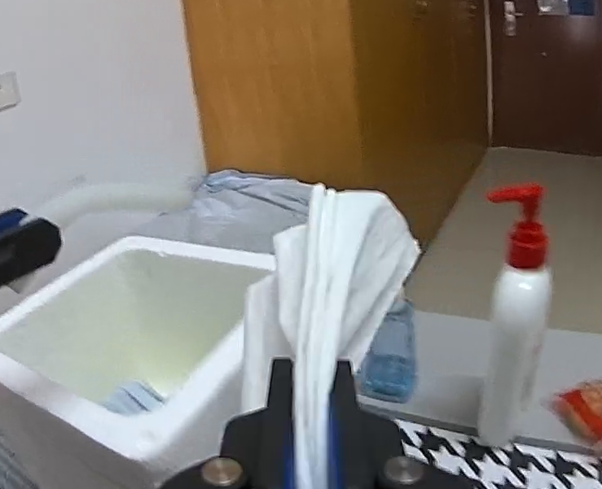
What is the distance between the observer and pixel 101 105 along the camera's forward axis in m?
1.290

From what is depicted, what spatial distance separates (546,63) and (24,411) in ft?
12.344

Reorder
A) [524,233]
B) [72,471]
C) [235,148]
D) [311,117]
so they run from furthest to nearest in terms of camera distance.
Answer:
1. [235,148]
2. [311,117]
3. [524,233]
4. [72,471]

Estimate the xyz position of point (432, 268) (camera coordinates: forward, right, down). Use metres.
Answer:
(2.085, 0.564, 0.105)

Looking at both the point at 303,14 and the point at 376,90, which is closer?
the point at 303,14

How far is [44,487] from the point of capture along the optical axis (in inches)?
11.63

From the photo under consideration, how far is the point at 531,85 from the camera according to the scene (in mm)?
3263

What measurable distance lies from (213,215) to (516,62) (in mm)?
2849

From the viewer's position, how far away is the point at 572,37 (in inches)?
116.44

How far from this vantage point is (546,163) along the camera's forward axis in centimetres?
315.4

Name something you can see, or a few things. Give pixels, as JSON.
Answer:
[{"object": "folded cloth", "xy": [334, 261]}]

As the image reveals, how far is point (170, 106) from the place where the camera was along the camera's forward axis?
1.533m

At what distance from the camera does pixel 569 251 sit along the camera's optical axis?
2069mm

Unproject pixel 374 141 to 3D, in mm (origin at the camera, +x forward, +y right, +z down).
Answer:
(1514, 226, -320)

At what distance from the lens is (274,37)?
1.397 metres

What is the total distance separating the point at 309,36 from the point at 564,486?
1.311 meters

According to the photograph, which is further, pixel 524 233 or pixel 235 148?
pixel 235 148

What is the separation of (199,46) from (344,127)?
57.0cm
